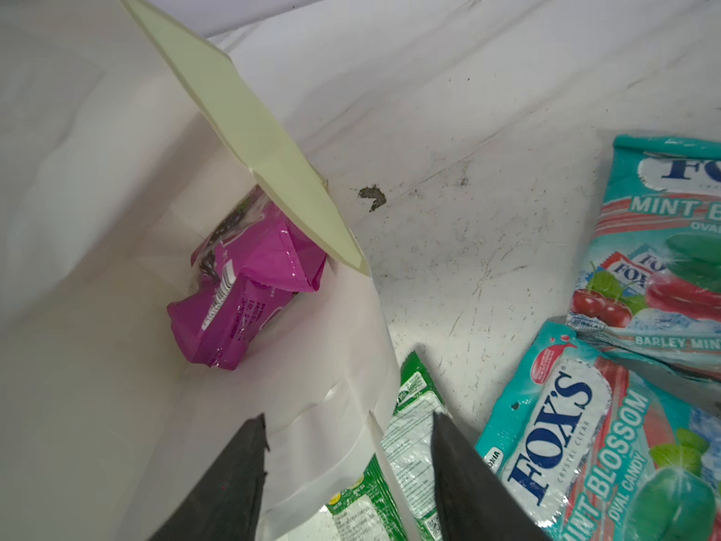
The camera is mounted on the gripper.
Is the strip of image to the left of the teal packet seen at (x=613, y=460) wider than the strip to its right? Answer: Yes
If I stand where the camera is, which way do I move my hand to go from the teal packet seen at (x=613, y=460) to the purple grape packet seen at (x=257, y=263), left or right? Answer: Left
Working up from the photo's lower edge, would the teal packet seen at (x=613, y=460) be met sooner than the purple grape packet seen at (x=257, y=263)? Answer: Yes
